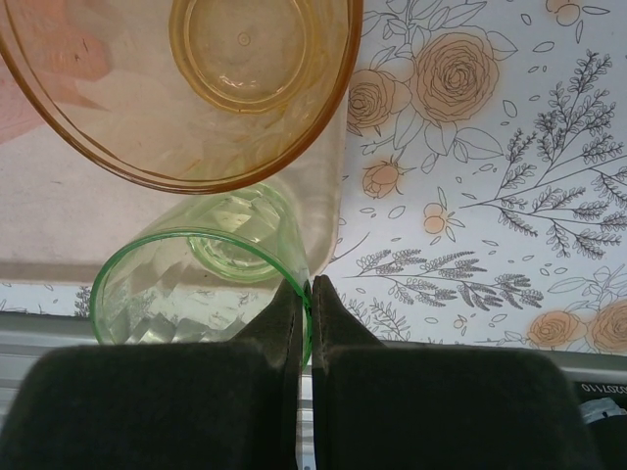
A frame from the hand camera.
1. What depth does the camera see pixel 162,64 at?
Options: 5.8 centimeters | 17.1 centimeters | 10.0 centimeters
17.1 centimeters
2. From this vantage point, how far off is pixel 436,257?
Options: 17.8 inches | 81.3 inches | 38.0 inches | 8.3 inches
8.3 inches
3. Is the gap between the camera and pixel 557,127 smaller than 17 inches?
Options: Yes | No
Yes
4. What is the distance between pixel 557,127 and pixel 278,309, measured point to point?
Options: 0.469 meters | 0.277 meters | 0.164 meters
0.164 meters
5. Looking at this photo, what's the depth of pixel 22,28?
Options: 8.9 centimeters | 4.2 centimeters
8.9 centimeters
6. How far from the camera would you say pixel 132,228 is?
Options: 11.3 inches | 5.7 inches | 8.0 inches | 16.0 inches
8.0 inches
